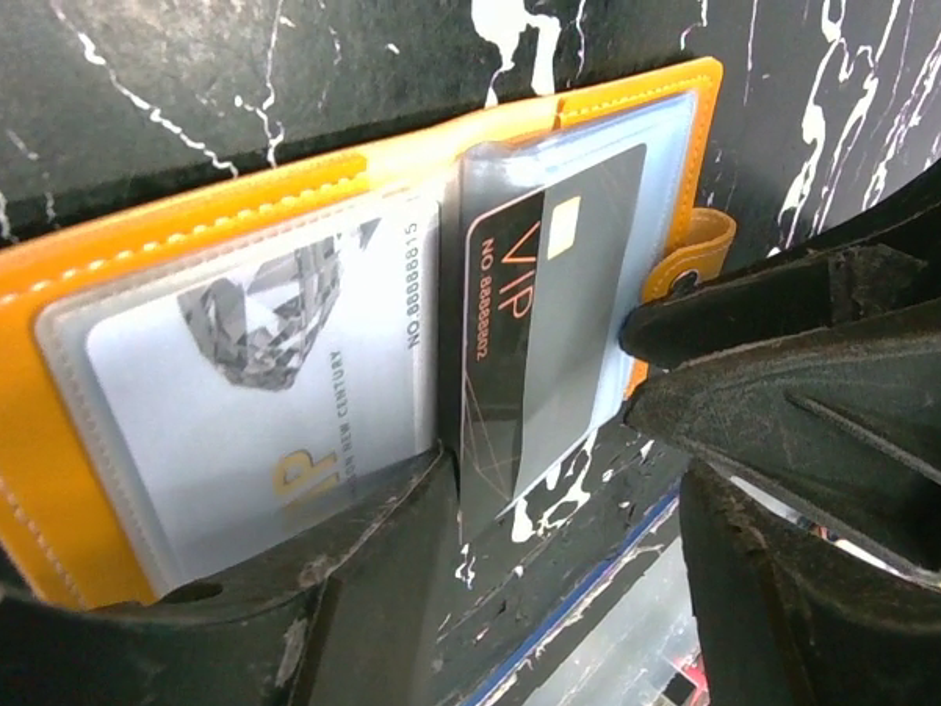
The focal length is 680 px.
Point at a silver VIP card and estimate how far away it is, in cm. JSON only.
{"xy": [241, 363], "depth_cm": 9.4}
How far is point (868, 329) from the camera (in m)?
0.137
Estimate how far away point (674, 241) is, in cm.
18.0
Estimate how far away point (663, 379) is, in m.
0.151
